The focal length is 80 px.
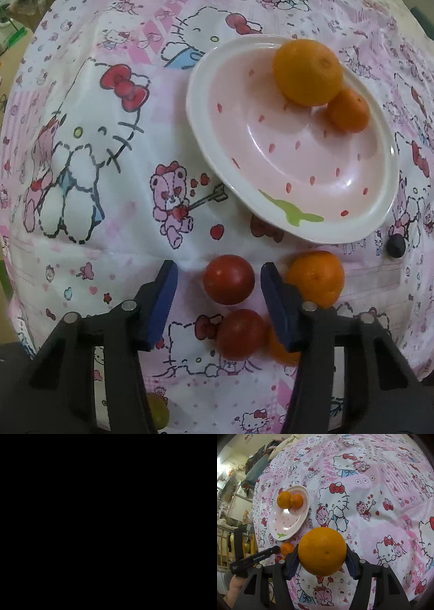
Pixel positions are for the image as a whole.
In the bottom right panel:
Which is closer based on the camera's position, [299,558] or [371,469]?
[299,558]

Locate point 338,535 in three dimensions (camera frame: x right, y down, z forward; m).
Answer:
(0.019, 0.013, 0.096)

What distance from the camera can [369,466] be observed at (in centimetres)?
16.3

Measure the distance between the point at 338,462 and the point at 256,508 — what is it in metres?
0.505

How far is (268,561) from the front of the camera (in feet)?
0.837

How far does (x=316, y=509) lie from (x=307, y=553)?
0.507ft

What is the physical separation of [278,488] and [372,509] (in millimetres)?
414

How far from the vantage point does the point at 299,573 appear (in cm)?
19.8

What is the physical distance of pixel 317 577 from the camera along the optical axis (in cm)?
16.8

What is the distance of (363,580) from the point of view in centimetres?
4.8

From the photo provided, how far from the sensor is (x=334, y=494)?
0.202 m

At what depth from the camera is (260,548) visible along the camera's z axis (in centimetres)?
28.7

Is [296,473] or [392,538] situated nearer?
[392,538]

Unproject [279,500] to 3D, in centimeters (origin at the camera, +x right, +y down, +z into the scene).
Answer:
(-14.4, -7.9, 24.8)

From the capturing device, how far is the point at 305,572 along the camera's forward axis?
0.193 m

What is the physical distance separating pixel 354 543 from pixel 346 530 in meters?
0.035

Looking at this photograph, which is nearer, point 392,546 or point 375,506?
point 392,546
